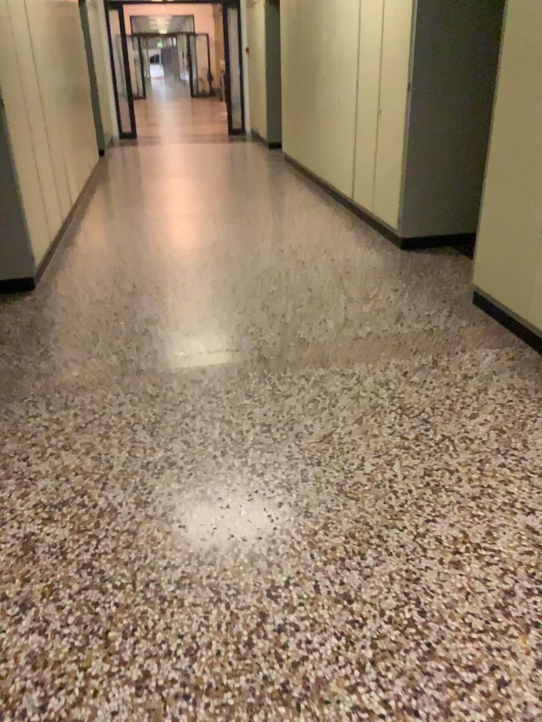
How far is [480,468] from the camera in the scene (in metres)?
2.19

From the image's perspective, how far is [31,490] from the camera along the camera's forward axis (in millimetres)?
2133

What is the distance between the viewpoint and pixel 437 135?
14.2 feet

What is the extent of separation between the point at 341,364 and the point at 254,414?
62 centimetres

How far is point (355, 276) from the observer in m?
4.14

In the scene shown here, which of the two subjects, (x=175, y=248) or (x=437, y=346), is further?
(x=175, y=248)

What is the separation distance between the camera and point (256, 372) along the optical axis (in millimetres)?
2922

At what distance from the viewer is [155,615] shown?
1649 millimetres

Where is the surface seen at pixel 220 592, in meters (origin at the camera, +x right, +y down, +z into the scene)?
(-0.14, 0.68, 1.72)

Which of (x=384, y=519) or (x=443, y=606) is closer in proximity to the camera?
(x=443, y=606)

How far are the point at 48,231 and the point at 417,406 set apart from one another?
11.0ft

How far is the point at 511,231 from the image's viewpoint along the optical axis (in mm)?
3068

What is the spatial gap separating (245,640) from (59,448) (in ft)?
3.80

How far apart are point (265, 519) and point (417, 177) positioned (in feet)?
10.6

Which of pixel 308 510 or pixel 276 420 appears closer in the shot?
pixel 308 510

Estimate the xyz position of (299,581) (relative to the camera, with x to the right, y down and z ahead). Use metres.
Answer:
(0.09, 0.66, 1.75)

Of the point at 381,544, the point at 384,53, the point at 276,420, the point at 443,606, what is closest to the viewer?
the point at 443,606

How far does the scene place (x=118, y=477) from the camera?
220cm

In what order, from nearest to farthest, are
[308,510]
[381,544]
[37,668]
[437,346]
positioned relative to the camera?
1. [37,668]
2. [381,544]
3. [308,510]
4. [437,346]

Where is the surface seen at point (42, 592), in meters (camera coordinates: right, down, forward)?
(-0.65, 0.69, 1.72)

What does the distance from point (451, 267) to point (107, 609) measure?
3.43 m

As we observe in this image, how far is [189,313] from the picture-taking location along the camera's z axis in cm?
362

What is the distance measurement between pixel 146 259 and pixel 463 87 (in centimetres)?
259
